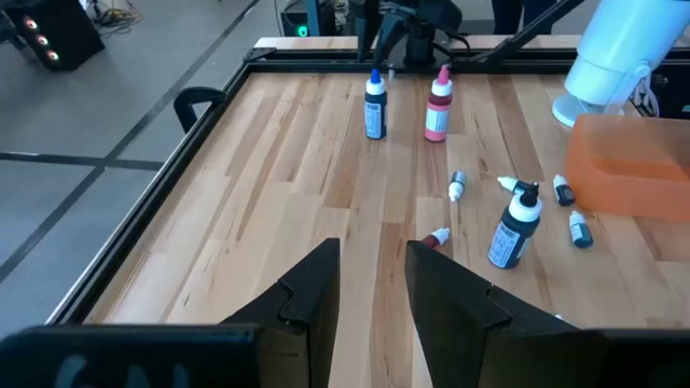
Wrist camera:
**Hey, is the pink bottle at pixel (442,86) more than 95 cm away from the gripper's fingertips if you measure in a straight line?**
No.

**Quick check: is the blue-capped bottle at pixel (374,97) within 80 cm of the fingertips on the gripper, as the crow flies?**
Yes.

